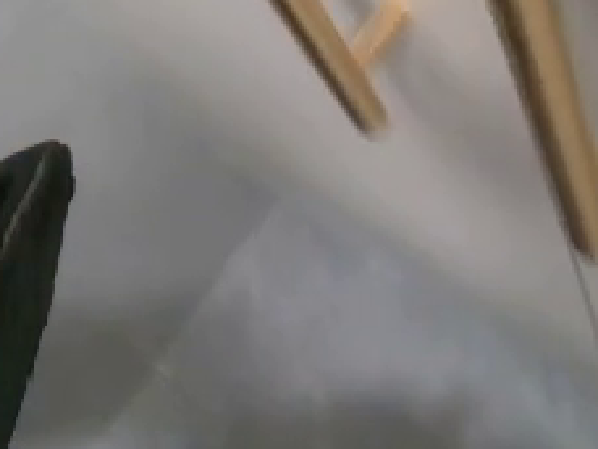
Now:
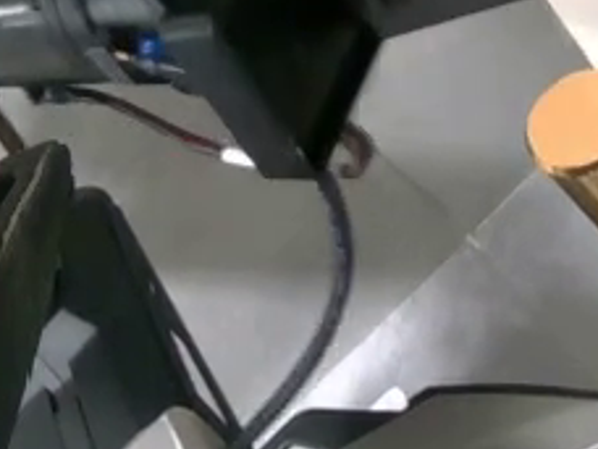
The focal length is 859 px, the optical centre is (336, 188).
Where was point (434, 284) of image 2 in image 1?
[126, 423]
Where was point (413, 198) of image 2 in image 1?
[92, 340]
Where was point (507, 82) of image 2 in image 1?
[173, 214]
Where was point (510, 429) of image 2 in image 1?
out of view
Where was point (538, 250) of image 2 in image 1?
[225, 372]
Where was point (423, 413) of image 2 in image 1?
out of view
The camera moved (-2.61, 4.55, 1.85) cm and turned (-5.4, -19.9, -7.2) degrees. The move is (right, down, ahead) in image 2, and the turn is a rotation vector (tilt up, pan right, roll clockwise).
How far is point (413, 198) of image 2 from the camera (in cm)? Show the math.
In image 1: (92, 340)
Lens distortion: small
Corrected for the turn = (92, 340) rotated by (5.4, 19.9, 7.2) degrees = (386, 241)
Disparity in y = 241 - 198 = 43 px
Pixels from centre = 241 - 188 = 53 px
Depth = (focal length * move down - pixels from centre * move ahead) / disparity = (859 * 4.55 - 53 * 1.85) / 43 = (3908.45 - 98.05) / 43 = 3810.4 / 43 = 88.6 cm
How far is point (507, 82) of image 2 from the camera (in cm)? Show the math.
In image 1: (173, 214)
Lens distortion: small
Corrected for the turn = (173, 214) rotated by (5.4, 19.9, 7.2) degrees = (477, 131)
Disparity in y = 131 - 82 = 49 px
Pixels from centre = 131 - 188 = -57 px
Depth = (focal length * move down - pixels from centre * move ahead) / disparity = (859 * 4.55 - (-57) * 1.85) / 49 = (3908.45 - (-105.45)) / 49 = 4013.9 / 49 = 81.9 cm
